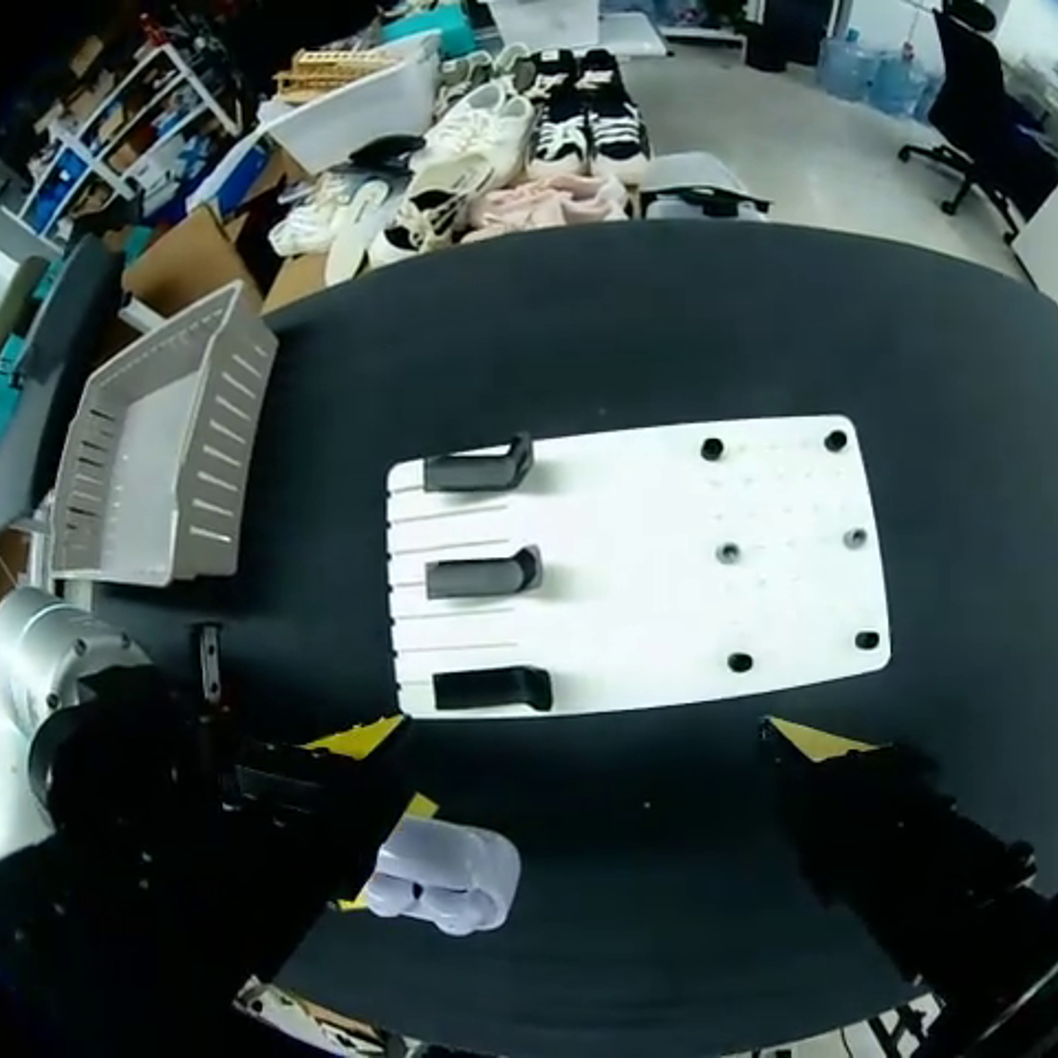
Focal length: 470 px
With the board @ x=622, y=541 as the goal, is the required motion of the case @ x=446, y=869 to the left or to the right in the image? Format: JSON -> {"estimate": "right"}
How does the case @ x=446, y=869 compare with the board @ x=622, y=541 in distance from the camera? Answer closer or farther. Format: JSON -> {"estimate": "closer"}
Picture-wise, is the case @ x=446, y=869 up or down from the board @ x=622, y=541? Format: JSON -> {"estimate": "down"}
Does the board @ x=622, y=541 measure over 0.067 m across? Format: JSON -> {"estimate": true}
